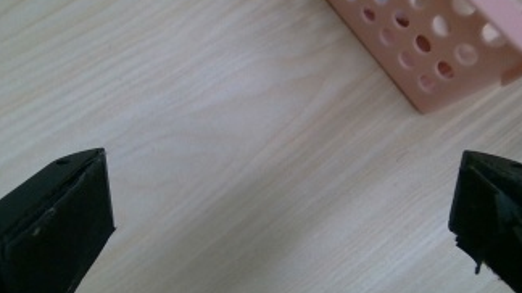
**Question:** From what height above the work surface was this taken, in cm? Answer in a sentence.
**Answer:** The camera is at 17.6 cm.

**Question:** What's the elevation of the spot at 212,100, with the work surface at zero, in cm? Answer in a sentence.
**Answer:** It's 0.0 cm up.

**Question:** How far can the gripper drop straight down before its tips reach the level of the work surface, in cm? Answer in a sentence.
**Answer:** The tips are 6.5 cm up.

